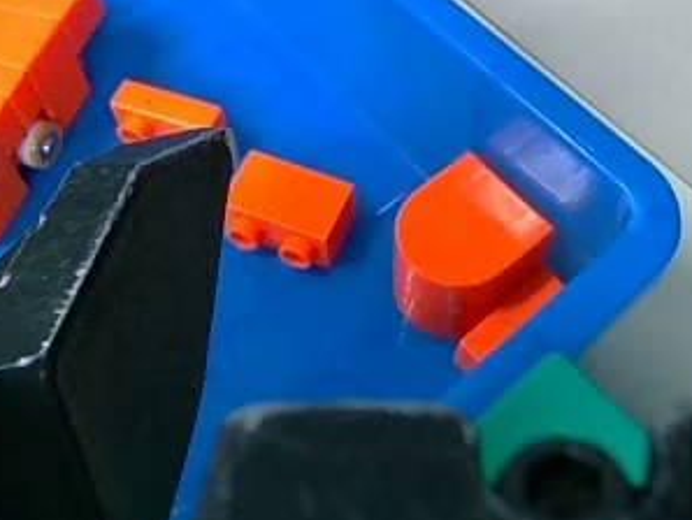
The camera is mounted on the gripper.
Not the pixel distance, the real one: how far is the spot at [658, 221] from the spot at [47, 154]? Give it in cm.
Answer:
15 centimetres.
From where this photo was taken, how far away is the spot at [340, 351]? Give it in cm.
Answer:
20 centimetres.
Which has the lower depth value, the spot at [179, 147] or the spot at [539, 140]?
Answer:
The spot at [179, 147].
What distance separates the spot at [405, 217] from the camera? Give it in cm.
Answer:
19 centimetres.
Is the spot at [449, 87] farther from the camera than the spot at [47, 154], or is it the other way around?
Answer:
The spot at [47, 154].
